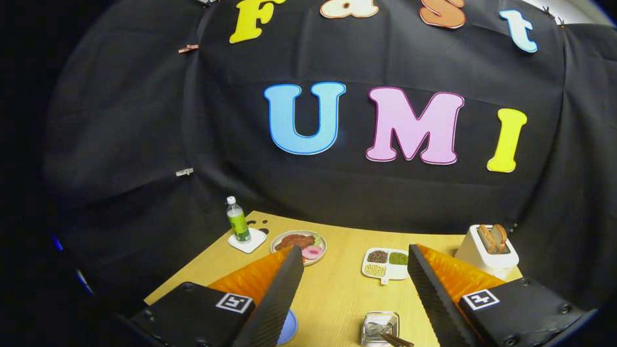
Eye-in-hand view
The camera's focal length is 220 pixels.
The z-distance from the camera to the light wooden table @ (338,315) is 0.452 meters.
Going straight from the white coaster @ (256,242) to the surface at (266,39) covers 0.978 meters.
Of the surface at (376,94) and the white coaster @ (256,242), the lower depth value goes to the surface at (376,94).
The estimated distance from the surface at (365,252) to the light wooden table @ (338,315) is 0.325 meters.
Of the surface at (221,48) and the surface at (426,143), the camera is closer to the surface at (426,143).
From the lens, the surface at (266,39) is about 0.767 meters away.
